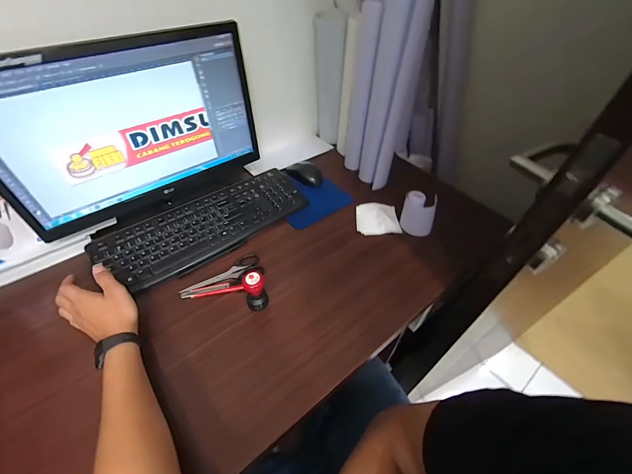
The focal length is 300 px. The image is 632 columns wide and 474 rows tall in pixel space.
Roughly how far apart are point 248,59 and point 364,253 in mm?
573

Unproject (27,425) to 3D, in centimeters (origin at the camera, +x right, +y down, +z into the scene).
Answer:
(-37.0, 24.2, 38.0)

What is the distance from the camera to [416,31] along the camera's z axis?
0.495 m

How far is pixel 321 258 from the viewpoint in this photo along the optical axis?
0.604 meters

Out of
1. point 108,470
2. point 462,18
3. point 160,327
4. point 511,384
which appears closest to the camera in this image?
point 108,470

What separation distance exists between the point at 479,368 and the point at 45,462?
1400 millimetres

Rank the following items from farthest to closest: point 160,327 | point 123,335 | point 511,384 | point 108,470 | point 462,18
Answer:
point 511,384 > point 462,18 > point 160,327 > point 123,335 > point 108,470

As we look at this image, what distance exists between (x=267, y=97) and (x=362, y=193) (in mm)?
369

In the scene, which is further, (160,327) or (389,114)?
(389,114)

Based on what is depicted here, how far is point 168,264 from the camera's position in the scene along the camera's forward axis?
570 millimetres

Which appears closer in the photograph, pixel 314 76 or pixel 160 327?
pixel 160 327

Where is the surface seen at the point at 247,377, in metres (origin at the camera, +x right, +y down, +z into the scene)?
(-0.104, 0.214, 0.449)

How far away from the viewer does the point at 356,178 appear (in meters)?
0.809

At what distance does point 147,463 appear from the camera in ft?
1.007

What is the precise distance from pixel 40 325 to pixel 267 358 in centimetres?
45.3

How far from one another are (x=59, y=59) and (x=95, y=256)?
12.92 inches

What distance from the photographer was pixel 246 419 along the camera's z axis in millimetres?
422

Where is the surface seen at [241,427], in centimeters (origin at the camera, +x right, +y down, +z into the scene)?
(-10.4, 26.8, 41.4)

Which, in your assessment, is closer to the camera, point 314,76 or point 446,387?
point 314,76

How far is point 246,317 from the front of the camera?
1.649 ft

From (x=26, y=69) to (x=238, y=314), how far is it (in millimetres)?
450

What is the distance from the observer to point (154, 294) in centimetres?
53.6

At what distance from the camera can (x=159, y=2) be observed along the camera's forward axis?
67.3 centimetres
